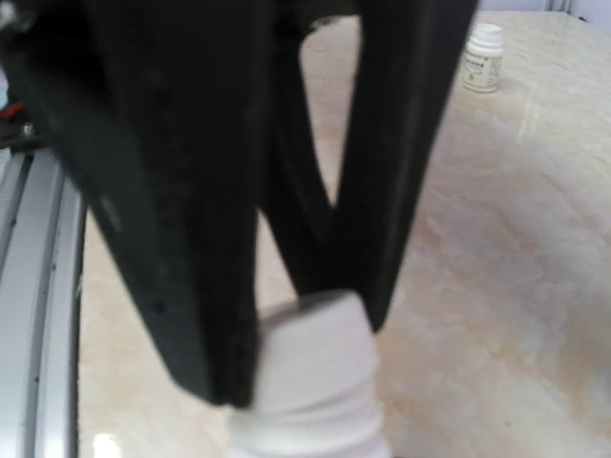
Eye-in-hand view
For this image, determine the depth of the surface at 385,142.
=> Approx. 68 millimeters.
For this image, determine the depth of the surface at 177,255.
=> Approx. 54 millimeters.
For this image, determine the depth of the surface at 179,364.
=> Approx. 67 millimeters.
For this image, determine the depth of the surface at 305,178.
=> Approx. 92 millimeters.
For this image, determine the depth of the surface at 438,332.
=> Approx. 211 millimeters.
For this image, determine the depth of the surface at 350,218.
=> Approx. 75 millimeters.
